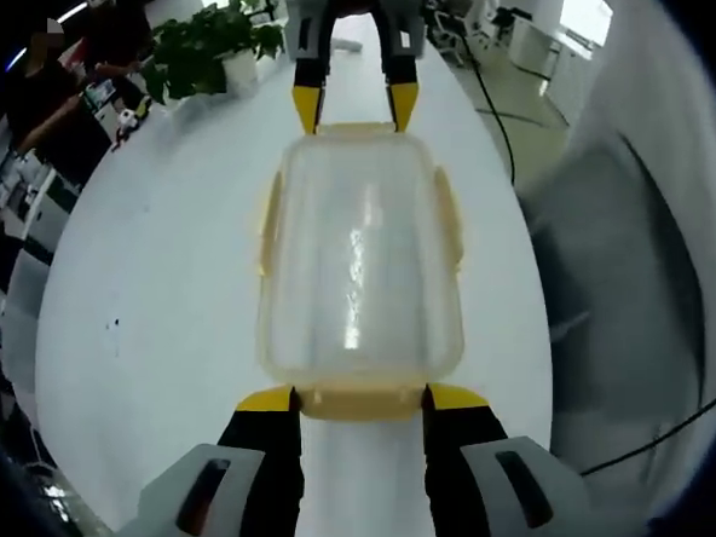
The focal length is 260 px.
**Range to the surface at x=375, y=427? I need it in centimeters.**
approximately 20.6cm

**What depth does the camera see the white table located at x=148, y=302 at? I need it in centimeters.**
approximately 27.1cm

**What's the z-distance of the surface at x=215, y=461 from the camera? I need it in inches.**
approximately 1.9in

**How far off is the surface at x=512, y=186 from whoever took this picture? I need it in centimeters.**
approximately 30.7cm

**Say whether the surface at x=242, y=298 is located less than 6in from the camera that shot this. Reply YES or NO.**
NO

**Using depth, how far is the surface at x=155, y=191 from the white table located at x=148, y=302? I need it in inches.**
approximately 9.2in

